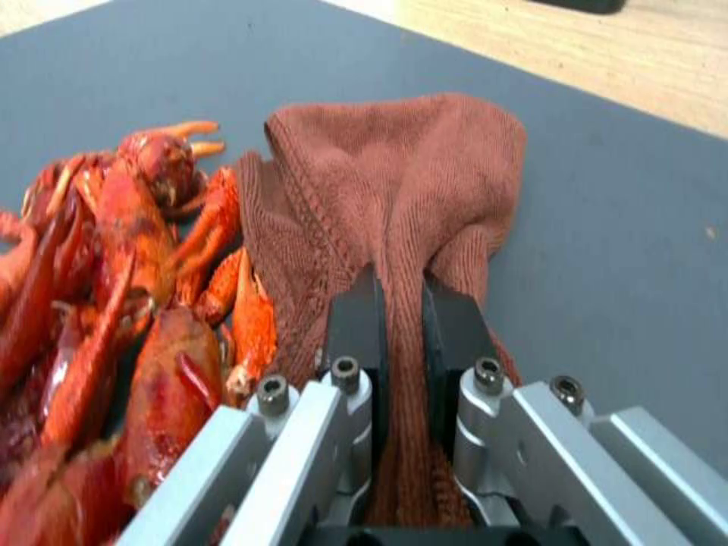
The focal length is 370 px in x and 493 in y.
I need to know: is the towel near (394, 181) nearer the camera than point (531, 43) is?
Yes
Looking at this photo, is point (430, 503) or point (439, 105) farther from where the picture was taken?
Point (439, 105)
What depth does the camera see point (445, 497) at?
9.9 centimeters
